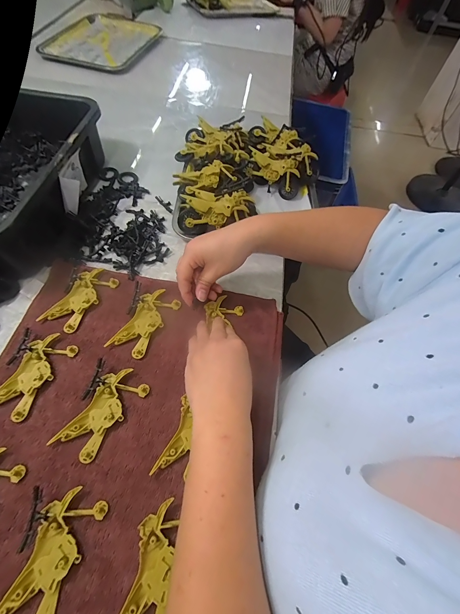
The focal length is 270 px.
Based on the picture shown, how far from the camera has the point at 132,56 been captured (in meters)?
0.84

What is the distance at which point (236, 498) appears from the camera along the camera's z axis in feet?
0.70

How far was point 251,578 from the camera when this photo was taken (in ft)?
0.64

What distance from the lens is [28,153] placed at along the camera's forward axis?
0.54 metres

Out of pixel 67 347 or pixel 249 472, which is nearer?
pixel 249 472

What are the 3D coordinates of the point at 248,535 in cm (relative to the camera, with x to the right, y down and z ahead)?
(1.4, 17.0, 20.5)

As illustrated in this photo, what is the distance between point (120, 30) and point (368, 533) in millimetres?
1381

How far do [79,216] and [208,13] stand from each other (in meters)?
1.15

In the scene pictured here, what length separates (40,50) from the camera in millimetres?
776

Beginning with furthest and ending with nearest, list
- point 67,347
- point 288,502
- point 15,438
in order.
point 67,347, point 15,438, point 288,502

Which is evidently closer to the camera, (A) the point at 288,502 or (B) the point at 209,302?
(A) the point at 288,502

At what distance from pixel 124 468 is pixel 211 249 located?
10.35 inches

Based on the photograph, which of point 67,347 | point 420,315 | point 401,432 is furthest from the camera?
point 67,347

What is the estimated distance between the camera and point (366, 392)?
228 millimetres

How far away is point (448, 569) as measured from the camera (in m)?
0.13

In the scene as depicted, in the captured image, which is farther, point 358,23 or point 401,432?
point 358,23

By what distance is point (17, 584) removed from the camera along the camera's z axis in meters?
0.24

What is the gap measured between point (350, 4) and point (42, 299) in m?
1.69

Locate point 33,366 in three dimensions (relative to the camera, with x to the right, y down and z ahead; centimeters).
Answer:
(-23.8, 7.2, 33.4)

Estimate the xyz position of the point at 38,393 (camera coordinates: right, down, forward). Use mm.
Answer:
(-226, 102, 325)

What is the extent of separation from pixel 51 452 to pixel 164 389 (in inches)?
5.17

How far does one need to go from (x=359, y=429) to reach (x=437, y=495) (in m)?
0.06

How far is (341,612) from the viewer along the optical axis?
15.6 centimetres
